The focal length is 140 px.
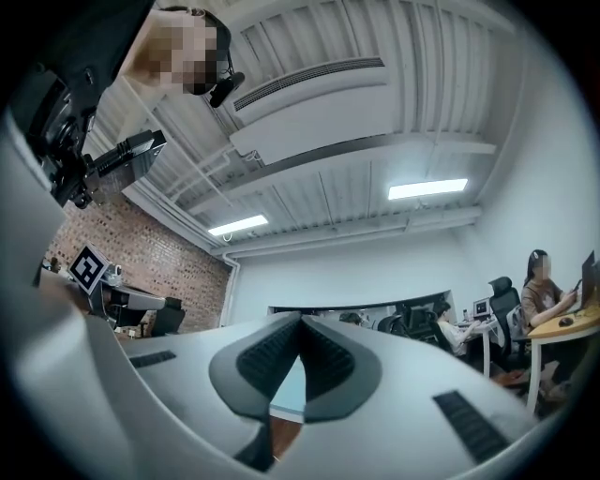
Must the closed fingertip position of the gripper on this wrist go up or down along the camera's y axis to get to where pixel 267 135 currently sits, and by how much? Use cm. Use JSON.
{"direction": "up", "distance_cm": 100.9}

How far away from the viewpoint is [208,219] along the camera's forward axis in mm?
2591

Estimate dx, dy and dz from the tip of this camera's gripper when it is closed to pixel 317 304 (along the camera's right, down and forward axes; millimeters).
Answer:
(300, 1147, 2297)

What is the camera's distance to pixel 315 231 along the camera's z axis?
240.7 centimetres

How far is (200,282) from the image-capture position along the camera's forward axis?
97.76 inches

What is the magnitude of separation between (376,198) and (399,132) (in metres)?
1.064

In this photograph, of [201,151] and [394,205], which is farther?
[394,205]

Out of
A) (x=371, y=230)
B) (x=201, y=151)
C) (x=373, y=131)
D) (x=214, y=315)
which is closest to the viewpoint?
(x=373, y=131)

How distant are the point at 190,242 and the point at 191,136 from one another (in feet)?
6.418

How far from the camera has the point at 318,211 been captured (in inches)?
96.76

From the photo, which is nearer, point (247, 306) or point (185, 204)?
point (185, 204)

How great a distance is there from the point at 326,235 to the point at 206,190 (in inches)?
81.36

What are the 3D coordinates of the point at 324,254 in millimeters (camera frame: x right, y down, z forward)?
(476, 335, 2791)

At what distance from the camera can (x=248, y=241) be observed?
9.302 feet

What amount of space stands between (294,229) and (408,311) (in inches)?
103.74

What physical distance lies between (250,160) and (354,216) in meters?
1.953

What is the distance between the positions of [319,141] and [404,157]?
4.051 ft

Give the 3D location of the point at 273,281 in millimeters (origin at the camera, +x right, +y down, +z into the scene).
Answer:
(-581, 919, 2852)

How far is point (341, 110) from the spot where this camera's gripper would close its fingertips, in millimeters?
1447

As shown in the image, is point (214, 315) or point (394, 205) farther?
point (214, 315)

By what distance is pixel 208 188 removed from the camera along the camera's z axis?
1.917m

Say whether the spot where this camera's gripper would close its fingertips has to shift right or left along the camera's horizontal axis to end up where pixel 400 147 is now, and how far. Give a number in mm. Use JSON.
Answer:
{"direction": "right", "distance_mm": 1057}

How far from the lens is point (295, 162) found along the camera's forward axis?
4.897 feet

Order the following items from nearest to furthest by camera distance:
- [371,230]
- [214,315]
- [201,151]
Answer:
[201,151] < [371,230] < [214,315]

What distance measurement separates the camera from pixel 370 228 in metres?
2.082

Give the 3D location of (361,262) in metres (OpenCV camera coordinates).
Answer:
(1.115, 0.466, 2.476)

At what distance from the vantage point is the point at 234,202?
225.8 cm
